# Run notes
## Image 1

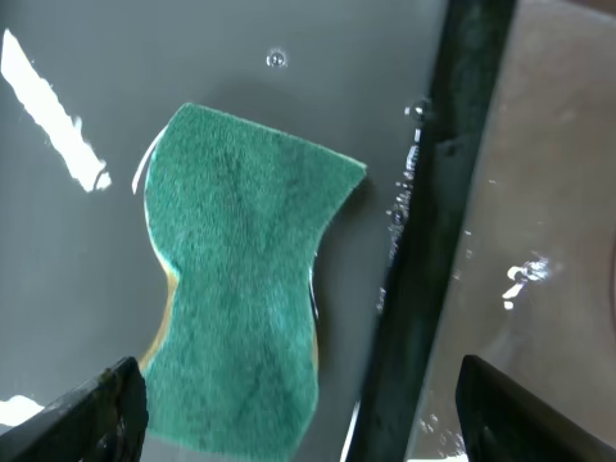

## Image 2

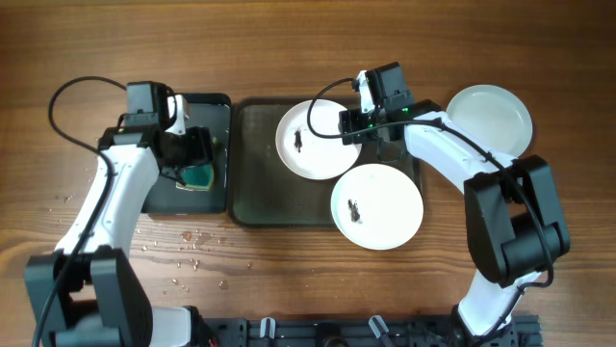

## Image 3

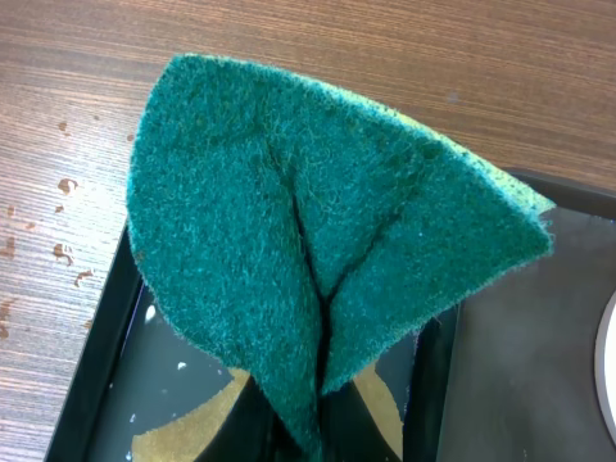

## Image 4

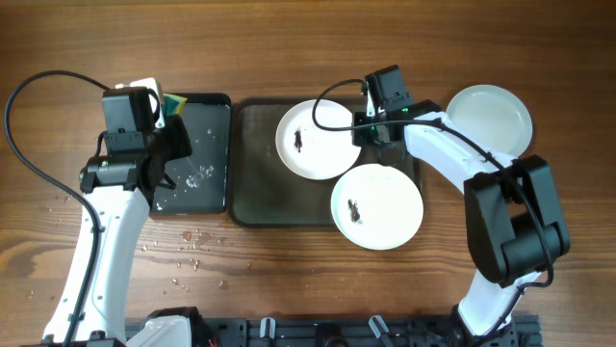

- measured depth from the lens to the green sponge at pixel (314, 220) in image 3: 2.9 inches
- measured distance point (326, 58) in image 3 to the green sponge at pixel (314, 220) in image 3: 10.1 inches
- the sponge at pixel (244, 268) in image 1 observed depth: 5.5 inches
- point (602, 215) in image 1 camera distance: 7.8 inches
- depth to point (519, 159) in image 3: 11.4 inches
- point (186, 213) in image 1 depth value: 5.3 inches
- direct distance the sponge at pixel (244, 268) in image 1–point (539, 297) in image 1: 5.7 inches
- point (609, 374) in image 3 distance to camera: 10.0 inches
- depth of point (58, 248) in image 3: 10.0 inches
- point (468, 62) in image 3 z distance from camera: 12.0 inches
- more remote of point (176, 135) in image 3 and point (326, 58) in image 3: point (326, 58) in image 3
